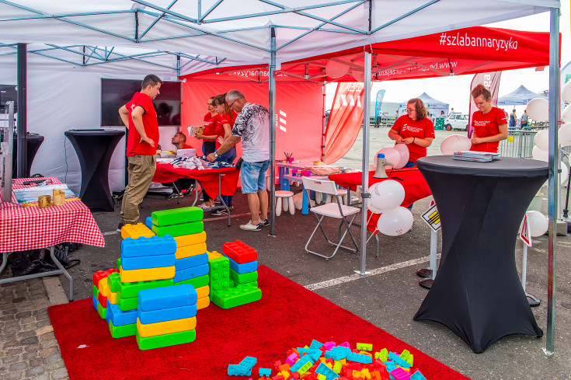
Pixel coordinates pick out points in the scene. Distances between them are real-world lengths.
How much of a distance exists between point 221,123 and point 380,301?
3.69 metres

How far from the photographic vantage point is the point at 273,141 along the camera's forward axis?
17.9ft

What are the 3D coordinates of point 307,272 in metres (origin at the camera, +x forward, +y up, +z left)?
(4.28, -0.78, -0.21)

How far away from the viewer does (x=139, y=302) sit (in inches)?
113

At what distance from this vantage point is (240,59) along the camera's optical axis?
221 inches

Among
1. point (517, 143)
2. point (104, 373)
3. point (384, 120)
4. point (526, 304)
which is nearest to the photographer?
point (104, 373)

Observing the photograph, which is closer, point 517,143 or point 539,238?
point 539,238

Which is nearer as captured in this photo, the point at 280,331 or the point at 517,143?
the point at 280,331

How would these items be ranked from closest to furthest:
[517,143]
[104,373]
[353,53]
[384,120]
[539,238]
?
[104,373] < [353,53] < [539,238] < [517,143] < [384,120]

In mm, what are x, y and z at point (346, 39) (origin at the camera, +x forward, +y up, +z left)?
(4543, 1513, -616)

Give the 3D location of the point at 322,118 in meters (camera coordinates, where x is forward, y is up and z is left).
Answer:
(10.19, 1.61, -0.82)

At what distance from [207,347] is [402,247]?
296 cm

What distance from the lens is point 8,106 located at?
338cm

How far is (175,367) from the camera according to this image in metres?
2.62

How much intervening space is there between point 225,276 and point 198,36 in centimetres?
286

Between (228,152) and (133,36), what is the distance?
239cm

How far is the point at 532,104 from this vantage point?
18.5ft

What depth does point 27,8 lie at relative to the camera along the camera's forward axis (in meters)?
4.14

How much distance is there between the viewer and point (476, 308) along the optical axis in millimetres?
2887

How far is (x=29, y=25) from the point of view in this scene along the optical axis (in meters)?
4.32

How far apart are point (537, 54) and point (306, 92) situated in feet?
17.5

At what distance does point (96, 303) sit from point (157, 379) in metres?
1.14

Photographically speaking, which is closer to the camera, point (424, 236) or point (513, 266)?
point (513, 266)
